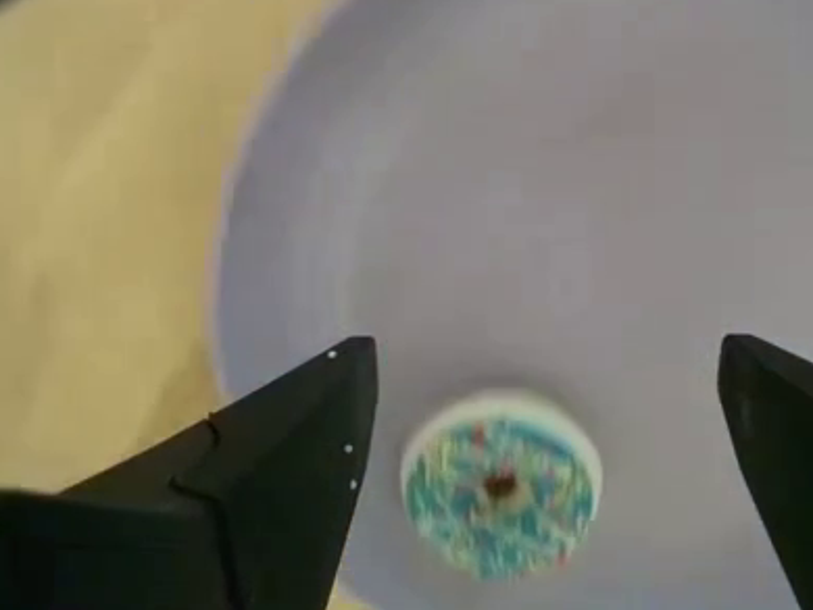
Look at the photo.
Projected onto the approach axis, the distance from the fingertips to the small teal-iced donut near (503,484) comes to 0.04 m.
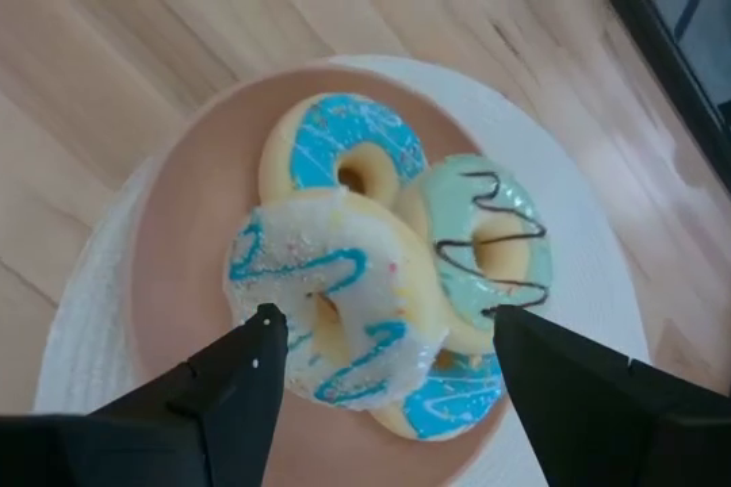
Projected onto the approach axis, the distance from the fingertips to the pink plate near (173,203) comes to 0.06 m.
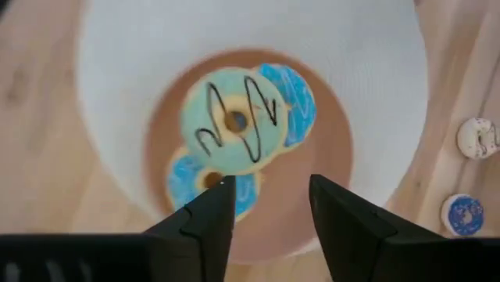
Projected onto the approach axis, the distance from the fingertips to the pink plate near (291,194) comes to 0.12 m.
